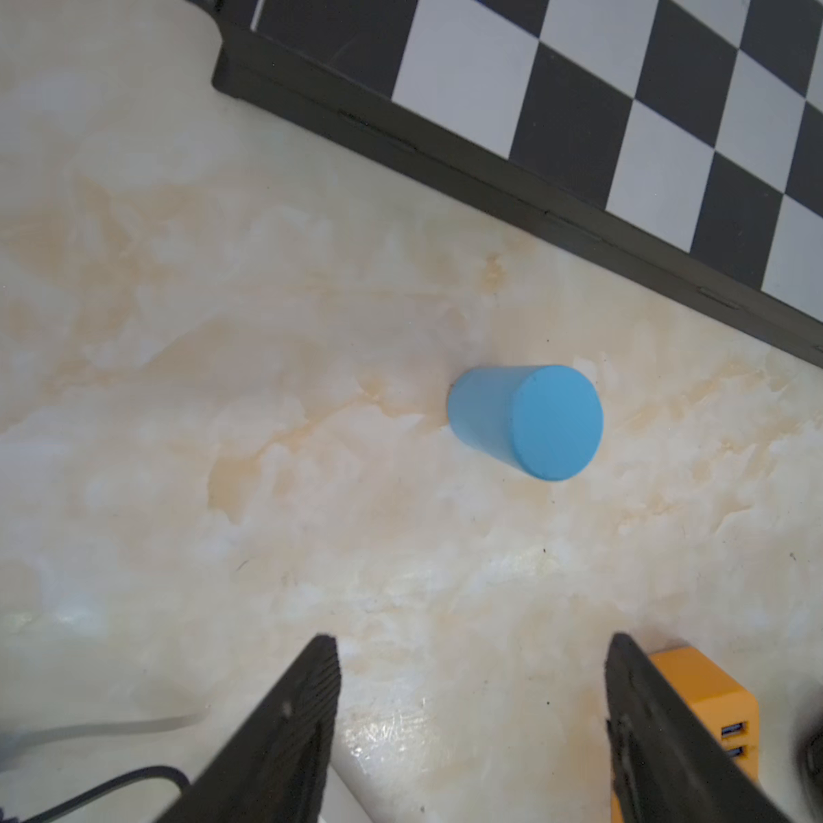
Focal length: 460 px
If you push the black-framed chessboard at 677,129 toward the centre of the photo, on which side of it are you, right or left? right
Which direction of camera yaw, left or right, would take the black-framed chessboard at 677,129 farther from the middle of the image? left
